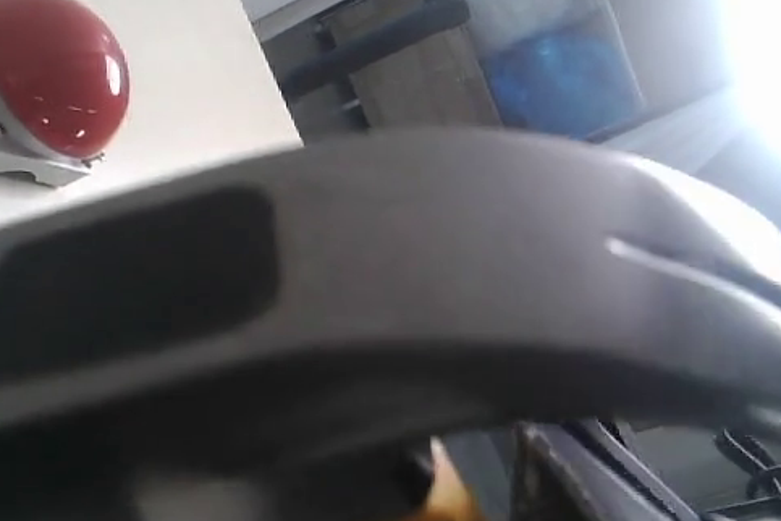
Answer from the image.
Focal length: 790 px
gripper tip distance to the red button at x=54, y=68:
31.7 cm.
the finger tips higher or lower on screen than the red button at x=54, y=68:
Lower.
